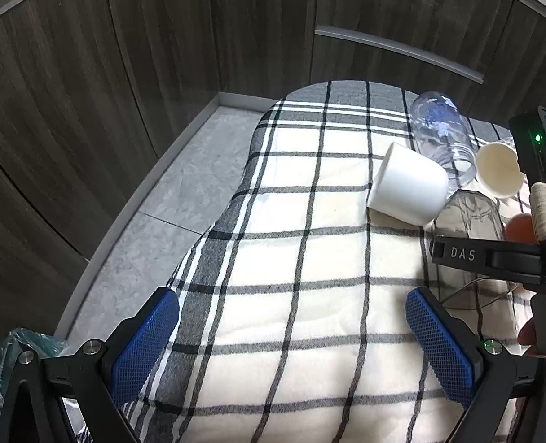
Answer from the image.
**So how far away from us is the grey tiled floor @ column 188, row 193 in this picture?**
0.898m

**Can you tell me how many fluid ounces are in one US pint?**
There are 16 US fluid ounces in one US pint.

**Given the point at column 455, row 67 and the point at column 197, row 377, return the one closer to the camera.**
The point at column 197, row 377

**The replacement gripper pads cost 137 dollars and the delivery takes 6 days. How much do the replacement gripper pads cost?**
The replacement gripper pads cost 137 dollars.

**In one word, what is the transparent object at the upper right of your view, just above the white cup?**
Bottle

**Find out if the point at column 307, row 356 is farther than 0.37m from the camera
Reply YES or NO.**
NO

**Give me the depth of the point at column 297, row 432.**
0.157m

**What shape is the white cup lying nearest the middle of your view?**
It is roughly cylindrical.

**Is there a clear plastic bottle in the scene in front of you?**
Yes, a clear plastic bottle is lying near the upper right.

